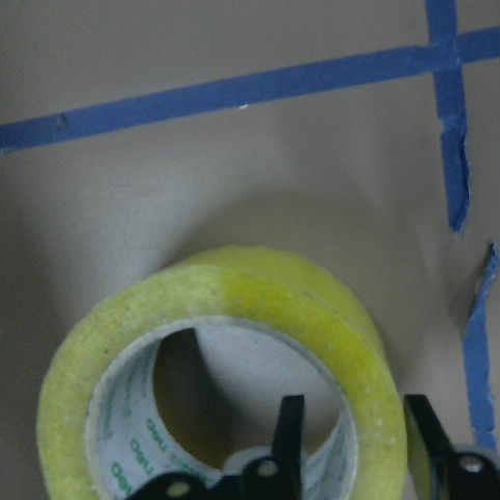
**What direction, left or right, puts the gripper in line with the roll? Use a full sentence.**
With respect to the fingers, the roll is located on the left.

